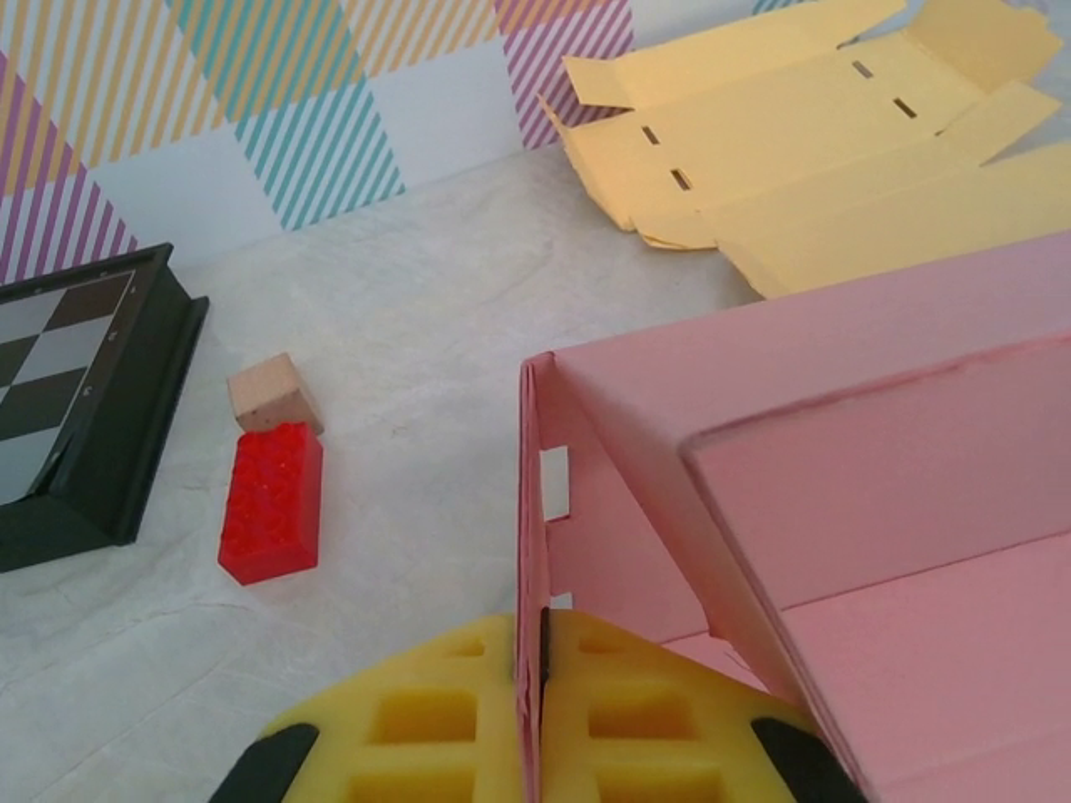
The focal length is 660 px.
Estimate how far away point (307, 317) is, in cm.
37.5
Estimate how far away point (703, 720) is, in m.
0.063
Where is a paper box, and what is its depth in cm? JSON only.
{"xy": [800, 149], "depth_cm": 38.4}
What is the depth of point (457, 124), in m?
0.436
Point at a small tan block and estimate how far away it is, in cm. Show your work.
Pixel: (270, 393)
Opposite edges: (238, 421), (307, 390)
Size in the image = √((307 − 238)² + (421 − 390)²) = 76 px
Physical size ≈ 3.1 cm
Depth = focal length × physical size ÷ size in the image = 660 × 3.1 ÷ 76 = 26.9 cm
